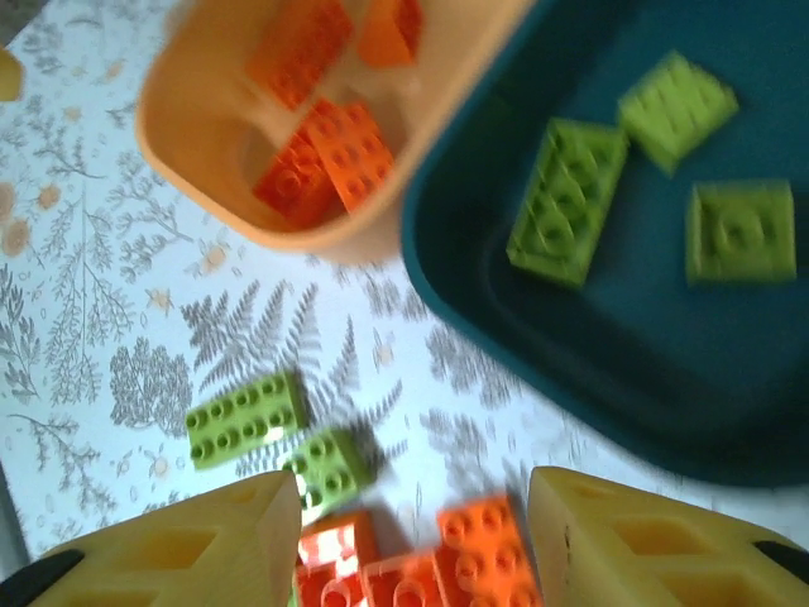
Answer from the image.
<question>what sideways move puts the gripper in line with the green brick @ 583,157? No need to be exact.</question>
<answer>7 cm to the right</answer>
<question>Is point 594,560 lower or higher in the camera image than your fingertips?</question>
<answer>lower</answer>
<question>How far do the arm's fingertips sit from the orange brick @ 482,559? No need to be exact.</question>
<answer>13 cm</answer>
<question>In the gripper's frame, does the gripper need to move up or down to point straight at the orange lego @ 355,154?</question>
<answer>up</answer>
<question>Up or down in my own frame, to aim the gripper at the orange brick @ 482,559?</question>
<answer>down</answer>
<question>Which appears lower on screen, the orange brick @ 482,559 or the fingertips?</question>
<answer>the orange brick @ 482,559</answer>
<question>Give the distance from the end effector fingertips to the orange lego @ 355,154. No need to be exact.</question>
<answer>18 cm</answer>
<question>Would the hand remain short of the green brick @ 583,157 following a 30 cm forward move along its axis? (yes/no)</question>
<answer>no</answer>
